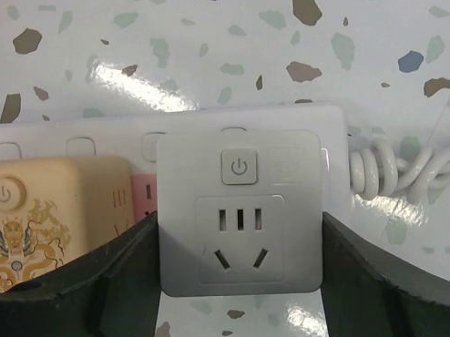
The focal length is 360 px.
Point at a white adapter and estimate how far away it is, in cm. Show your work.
Pixel: (240, 206)
Endpoints: (237, 130), (243, 293)
Size in pixels = √((243 - 237)² + (293 - 130)²) = 163 px
True size ≈ 5.7 cm
Depth = focal length × true size / size in pixels = 360 × 5.7 / 163 = 12.6 cm
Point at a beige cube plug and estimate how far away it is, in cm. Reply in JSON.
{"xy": [24, 217], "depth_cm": 13.5}
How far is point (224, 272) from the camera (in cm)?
12.6
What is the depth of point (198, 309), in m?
0.227
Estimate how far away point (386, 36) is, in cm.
21.6
